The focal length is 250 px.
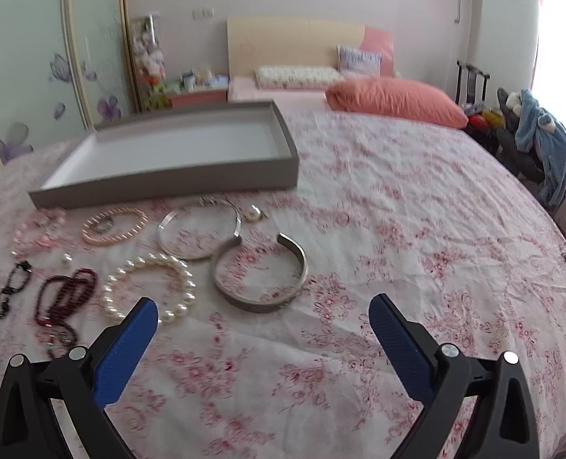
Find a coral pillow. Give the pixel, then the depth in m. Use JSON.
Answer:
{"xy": [397, 102], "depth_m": 0.979}

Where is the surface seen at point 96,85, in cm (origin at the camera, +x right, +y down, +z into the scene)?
(-122.1, -96.7, 114.2)

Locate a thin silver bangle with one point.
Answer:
[199, 234]

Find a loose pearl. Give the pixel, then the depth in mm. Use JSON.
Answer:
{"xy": [67, 258], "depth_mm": 157}

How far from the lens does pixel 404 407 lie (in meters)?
0.10

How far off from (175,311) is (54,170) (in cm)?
30.2

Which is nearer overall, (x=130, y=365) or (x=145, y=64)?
(x=130, y=365)

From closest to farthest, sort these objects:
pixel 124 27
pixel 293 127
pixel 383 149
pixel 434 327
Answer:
1. pixel 434 327
2. pixel 383 149
3. pixel 293 127
4. pixel 124 27

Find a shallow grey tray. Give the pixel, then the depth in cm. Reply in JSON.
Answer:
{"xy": [166, 188], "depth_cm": 21.8}

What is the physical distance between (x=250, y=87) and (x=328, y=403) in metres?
1.86

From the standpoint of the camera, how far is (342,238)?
0.619 feet

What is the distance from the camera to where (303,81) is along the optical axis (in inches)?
60.71

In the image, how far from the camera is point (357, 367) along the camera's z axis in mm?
118

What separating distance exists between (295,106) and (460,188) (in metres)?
1.25

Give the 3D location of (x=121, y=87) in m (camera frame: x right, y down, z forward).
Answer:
(-1.266, -1.139, 1.491)

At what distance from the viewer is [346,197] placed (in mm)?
226

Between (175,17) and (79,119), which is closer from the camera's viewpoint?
(79,119)

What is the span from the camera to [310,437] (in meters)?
0.09

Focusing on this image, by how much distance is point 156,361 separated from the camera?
0.375ft

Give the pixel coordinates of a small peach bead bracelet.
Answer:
(114, 228)

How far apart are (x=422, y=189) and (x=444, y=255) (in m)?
0.09

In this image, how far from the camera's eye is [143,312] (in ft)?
0.29

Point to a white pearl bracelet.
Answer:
[151,287]
